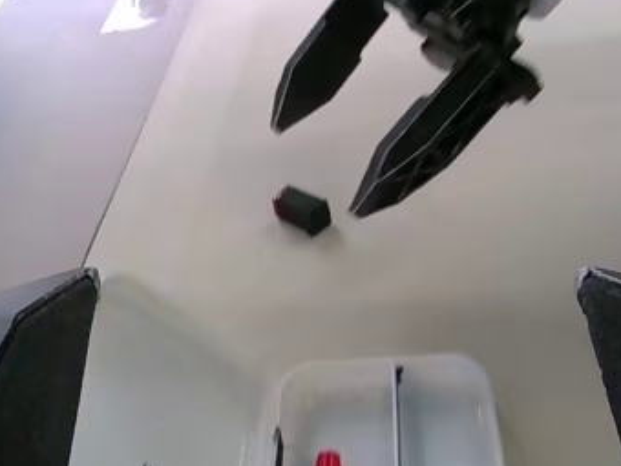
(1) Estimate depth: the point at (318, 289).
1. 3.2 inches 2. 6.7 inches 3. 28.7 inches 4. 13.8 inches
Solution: 4
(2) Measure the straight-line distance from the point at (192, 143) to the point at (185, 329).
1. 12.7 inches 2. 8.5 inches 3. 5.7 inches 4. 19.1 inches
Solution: 2
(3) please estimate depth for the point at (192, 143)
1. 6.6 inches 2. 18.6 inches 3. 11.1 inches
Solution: 2
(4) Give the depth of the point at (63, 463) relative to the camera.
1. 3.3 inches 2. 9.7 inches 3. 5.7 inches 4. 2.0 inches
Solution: 1
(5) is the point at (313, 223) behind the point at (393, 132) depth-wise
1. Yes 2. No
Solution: 1
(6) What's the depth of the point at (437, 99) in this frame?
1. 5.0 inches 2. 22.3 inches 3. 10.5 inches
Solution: 3
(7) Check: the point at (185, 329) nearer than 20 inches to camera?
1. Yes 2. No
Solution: 1
